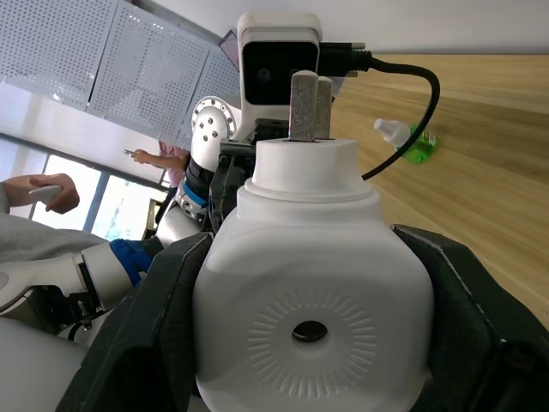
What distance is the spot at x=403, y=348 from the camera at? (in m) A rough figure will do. 0.08 metres
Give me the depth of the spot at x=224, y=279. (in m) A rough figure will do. 0.07 metres
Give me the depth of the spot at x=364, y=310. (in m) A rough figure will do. 0.07 metres
